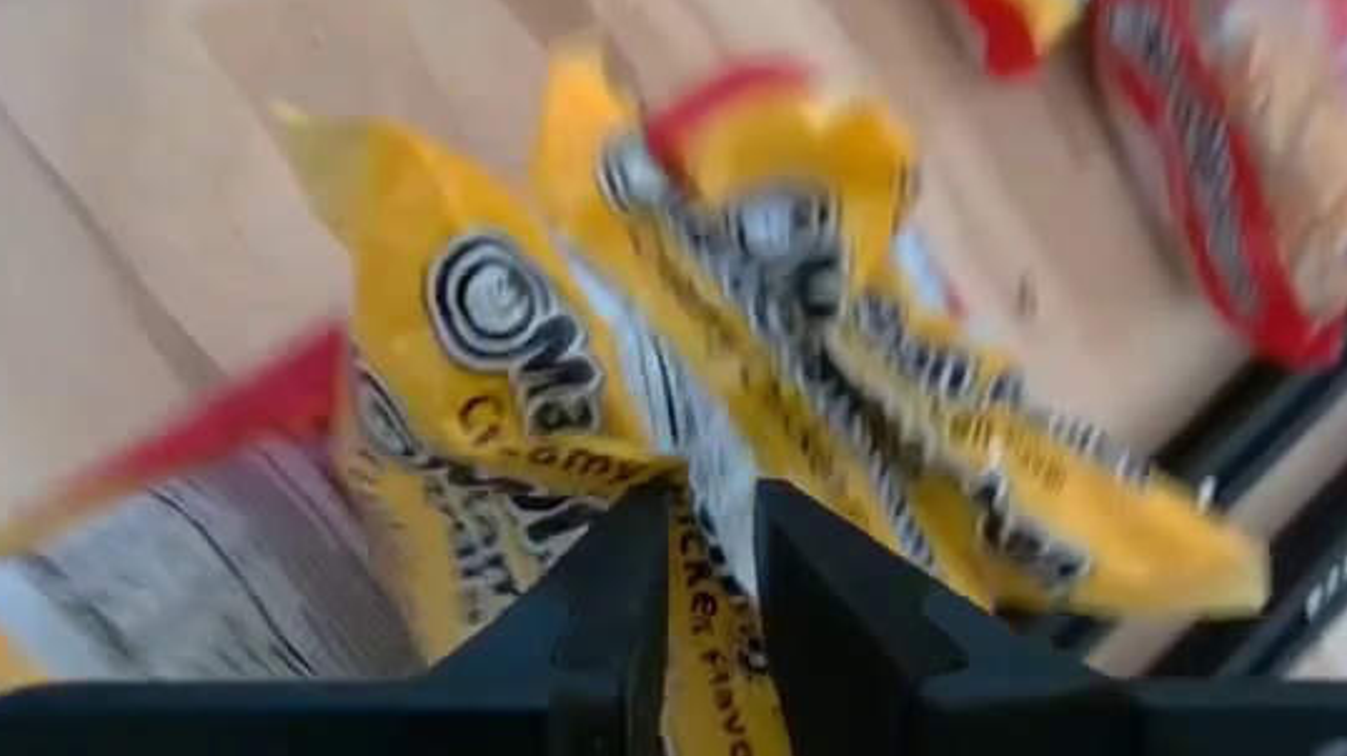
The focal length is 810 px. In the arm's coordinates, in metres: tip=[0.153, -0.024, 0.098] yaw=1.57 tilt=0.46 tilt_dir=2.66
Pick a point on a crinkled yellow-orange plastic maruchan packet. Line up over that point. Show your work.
Crinkled yellow-orange plastic maruchan packet: at (812, 351)
Where the gripper would land: (591, 458)
Offset right in the picture ≈ 0.022 m
Offset up in the picture ≈ 0.023 m
Picture right, in the arm's axes = (cos(yaw), sin(yaw)) = (cos(1.57), sin(1.57)) = (0.001, 1.000)
Picture up, in the arm's axes = (-sin(yaw), cos(yaw)) = (-1.000, 0.001)
Move = offset right · picture right + offset up · picture up = 0.022 · (0.001, 1.000) + 0.023 · (-1.000, 0.001) = (-0.023, 0.022) m
Goal = tip + move = (0.153, -0.024) + (-0.023, 0.022) = (0.130, -0.002) m
Length of the move = √((-0.023)² + 0.022²) = 0.032 m
Lined up already (within 0.02 m)? 0.032 ≥ 0.02, so no
